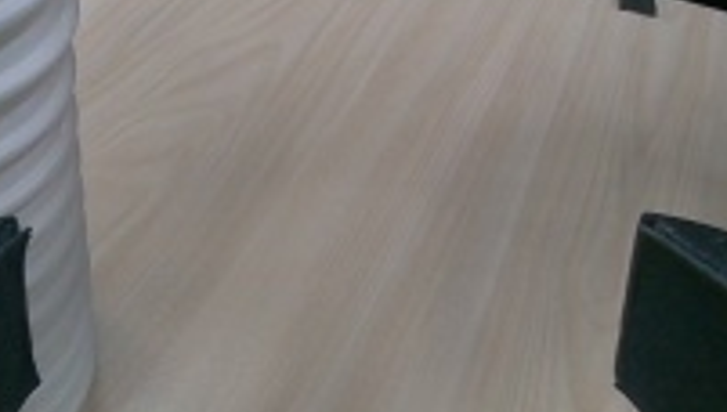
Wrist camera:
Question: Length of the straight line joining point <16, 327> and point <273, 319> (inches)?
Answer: It comes to 6.3 inches.

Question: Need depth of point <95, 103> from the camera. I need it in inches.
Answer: It's 12.3 inches away.

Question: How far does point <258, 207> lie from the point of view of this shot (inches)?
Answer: I'd say 11.1 inches.

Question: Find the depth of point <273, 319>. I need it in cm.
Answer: Point <273, 319> sits about 24.4 centimetres away.

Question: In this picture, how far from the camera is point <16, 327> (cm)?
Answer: Close to 8.7 centimetres.

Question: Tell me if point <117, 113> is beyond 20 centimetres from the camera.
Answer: yes

